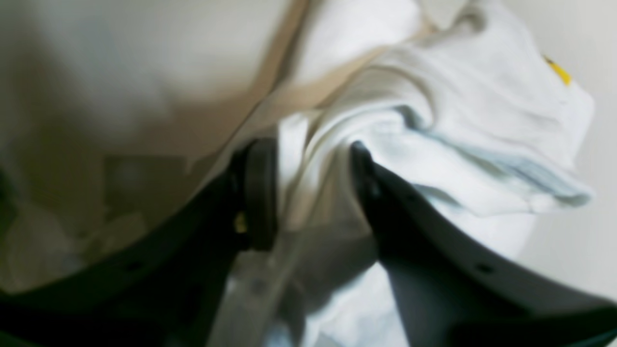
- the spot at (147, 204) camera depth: 0.153 m
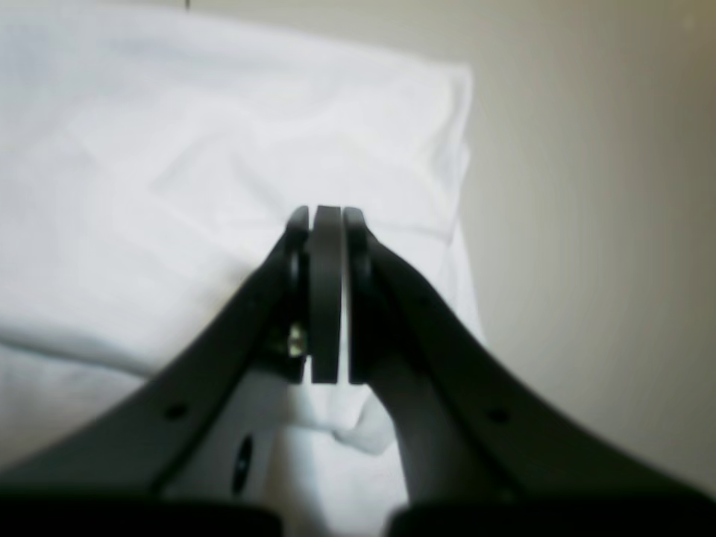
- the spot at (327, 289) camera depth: 0.089 m
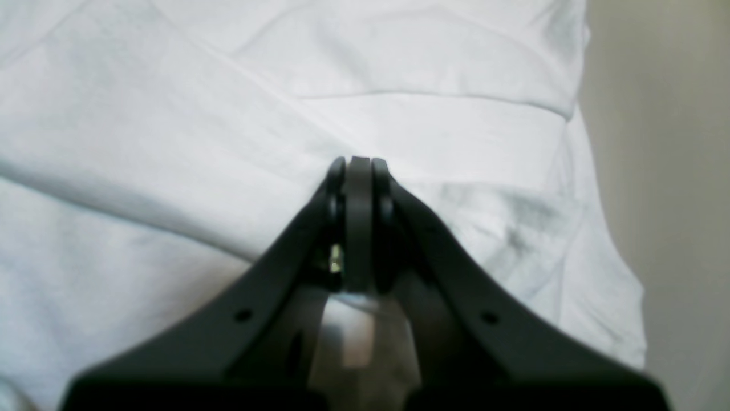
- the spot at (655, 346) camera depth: 0.140 m
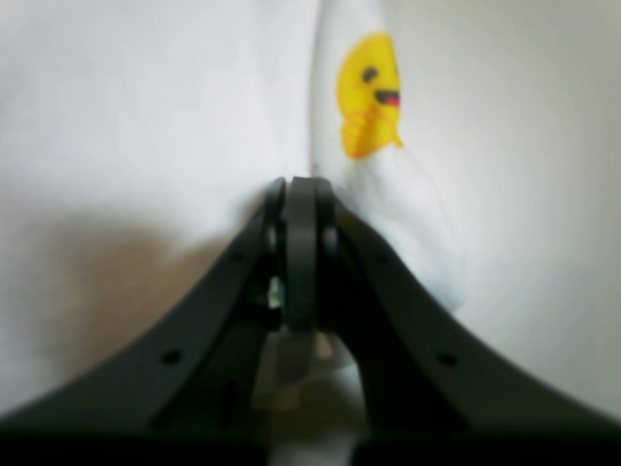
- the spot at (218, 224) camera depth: 0.115 m
